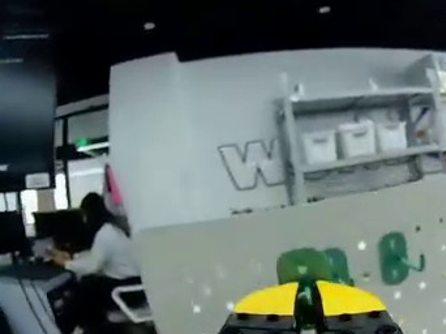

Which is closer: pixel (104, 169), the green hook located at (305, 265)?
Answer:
The green hook located at (305, 265)
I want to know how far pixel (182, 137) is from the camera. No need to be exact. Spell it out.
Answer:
Two hundred sixty-nine centimetres
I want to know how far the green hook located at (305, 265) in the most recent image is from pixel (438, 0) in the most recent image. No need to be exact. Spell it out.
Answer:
Three hundred fourteen centimetres
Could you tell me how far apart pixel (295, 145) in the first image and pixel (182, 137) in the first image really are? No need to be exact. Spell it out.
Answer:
One hundred fifteen centimetres
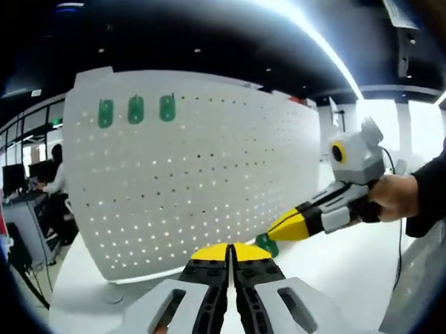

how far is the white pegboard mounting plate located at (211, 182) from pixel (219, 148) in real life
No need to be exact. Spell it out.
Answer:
Six centimetres
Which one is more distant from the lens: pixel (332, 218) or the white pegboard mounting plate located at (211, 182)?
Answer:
The white pegboard mounting plate located at (211, 182)
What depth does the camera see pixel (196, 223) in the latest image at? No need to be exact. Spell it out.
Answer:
Twenty-seven centimetres
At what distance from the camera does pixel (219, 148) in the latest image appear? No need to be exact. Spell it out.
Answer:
Twenty-eight centimetres
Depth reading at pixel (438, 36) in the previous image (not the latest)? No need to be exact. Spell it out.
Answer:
Two hundred twenty-six centimetres
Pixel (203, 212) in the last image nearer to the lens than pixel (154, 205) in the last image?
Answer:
No
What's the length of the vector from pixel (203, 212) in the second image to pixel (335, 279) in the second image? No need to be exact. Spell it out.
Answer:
Thirty centimetres
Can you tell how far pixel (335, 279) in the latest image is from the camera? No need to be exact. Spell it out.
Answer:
Seventeen centimetres
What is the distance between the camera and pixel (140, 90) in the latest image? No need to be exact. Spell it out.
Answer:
Twenty centimetres
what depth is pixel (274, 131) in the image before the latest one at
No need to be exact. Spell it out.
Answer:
Two hundred seventy centimetres
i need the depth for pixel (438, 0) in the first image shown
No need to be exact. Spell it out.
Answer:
One hundred seventy-seven centimetres
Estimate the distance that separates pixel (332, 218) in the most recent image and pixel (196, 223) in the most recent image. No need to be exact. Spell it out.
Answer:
Twenty-three centimetres
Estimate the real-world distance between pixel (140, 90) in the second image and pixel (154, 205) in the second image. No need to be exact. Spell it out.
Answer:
Nineteen centimetres
